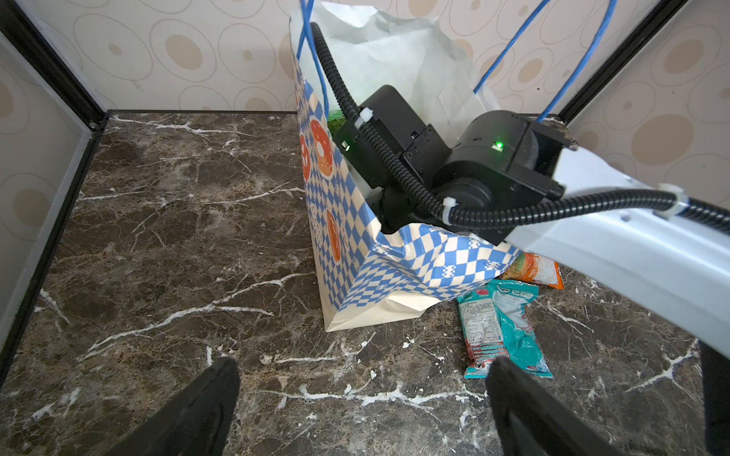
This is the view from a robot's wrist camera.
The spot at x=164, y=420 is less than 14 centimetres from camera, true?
Yes.
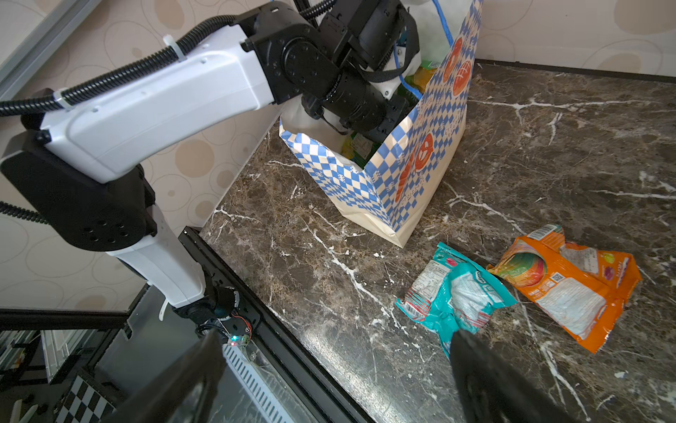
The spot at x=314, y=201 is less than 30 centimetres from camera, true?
No.
